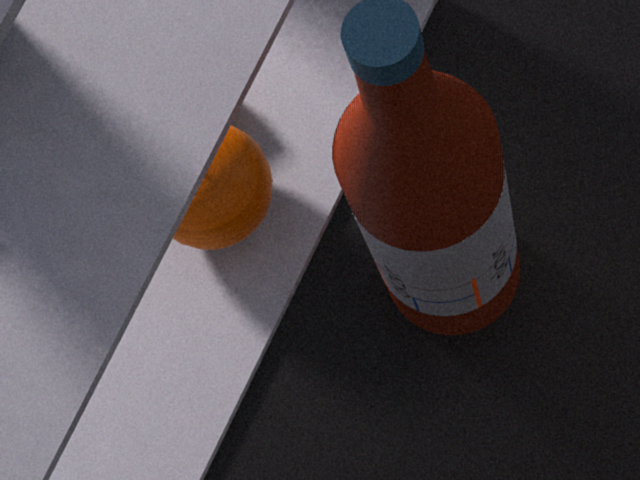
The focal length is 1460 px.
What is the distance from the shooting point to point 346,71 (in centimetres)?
87.5

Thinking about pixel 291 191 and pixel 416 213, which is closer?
pixel 416 213

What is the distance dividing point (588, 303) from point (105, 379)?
27.8 centimetres

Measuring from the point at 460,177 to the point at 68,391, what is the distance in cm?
19.3

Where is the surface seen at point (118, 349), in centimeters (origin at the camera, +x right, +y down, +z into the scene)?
(-11.7, 6.3, 84.4)

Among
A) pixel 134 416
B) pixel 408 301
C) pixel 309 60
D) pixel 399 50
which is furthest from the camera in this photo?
pixel 309 60

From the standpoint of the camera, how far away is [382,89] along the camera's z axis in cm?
56.6

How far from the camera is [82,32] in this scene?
0.69 metres

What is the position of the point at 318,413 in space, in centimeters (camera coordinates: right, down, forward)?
(-0.1, 9.7, 81.7)

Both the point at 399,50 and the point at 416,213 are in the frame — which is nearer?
the point at 399,50

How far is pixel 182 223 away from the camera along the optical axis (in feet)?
2.64

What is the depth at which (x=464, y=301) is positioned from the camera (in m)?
0.76

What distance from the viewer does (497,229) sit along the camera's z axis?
703mm

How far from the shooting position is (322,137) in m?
0.86

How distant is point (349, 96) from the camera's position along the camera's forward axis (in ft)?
2.85

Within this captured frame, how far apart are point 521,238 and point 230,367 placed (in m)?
0.18

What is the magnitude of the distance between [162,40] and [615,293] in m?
0.30
